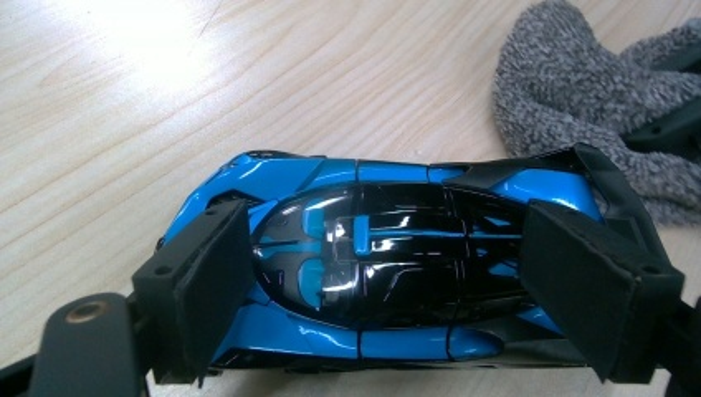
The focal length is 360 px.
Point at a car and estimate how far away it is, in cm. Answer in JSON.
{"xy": [382, 245], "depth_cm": 9.6}
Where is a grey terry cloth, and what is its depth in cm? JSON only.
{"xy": [577, 95], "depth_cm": 14.5}
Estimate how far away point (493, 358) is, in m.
0.096
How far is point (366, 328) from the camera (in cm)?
9.6
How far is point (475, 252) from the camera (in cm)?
9.9
